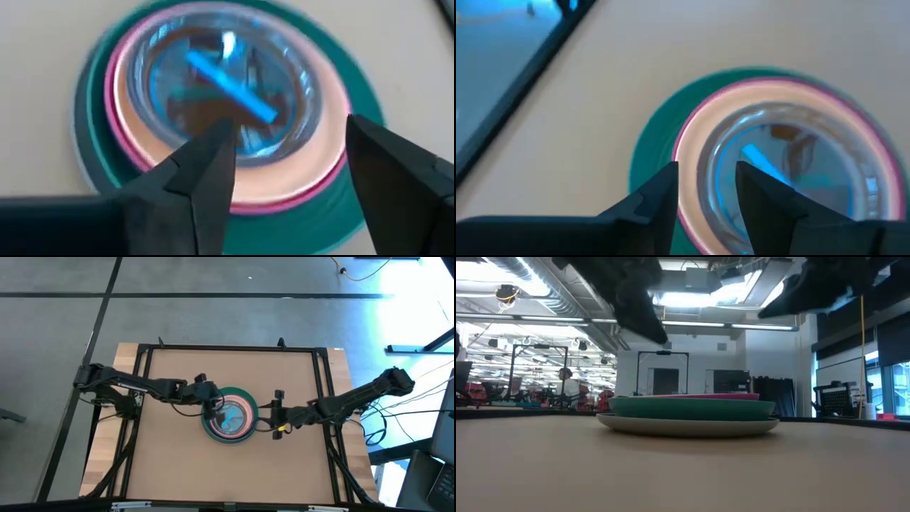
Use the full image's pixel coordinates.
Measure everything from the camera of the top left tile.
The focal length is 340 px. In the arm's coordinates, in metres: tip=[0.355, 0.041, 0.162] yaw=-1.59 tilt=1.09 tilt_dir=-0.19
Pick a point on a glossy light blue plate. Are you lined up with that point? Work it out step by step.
Glossy light blue plate: at (227, 79)
Spot straight below the gripper: (199, 253)
Error right in the picture ≈ 0.002 m
Error up in the picture ≈ 0.128 m
Picture right, in the arm's axes = (cos(yaw), sin(yaw)) = (cos(-1.59), sin(-1.59)) = (-0.019, -1.000)
Picture up, in the arm's axes = (-sin(yaw), cos(yaw)) = (1.000, -0.019)
Move = error right * picture right + error up * picture up = 0.002 * (-0.019, -1.000) + 0.128 * (1.000, -0.019) = (0.128, -0.004) m
Goal = tip + move = (0.355, 0.041) + (0.128, -0.004) = (0.483, 0.037) m
Distance to move = sqrt(0.128^2 + (-0.004)^2) = 0.128 m
Lined up (within 0.02 m)? 0.128 >= 0.02, so no
